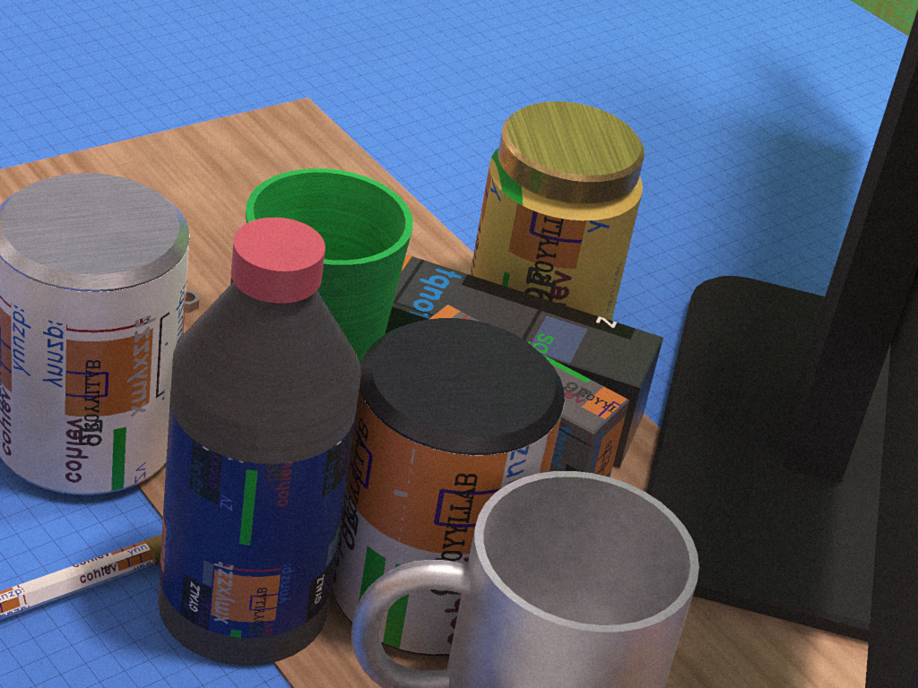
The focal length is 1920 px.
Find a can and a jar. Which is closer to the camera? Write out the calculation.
Can: pixel (89, 331), depth ≈ 70.7 cm
Jar: pixel (561, 205), depth ≈ 81.8 cm
Compare the depths: 70.7 < 81.8
Closer: can
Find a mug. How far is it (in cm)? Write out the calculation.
Pixel: (561, 571)
Edges: (377, 579), (697, 579)
Span in the image = 697 - 377 = 320 px
True span ≈ 10.7 cm
Depth = focal length · true span / span in the image = 1920 · 10.7 / 320 = 64.2 cm
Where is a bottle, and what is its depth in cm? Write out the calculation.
Pixel: (257, 455)
Edges: (168, 435), (350, 447)
Span in the image = √((350 - 168)² + (447 - 435)²) = 182 px
True span ≈ 6.3 cm
Depth = focal length · true span / span in the image = 1920 · 6.3 / 182 = 66.5 cm
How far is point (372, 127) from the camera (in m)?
1.013
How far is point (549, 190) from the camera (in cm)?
81.3
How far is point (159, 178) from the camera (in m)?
0.945
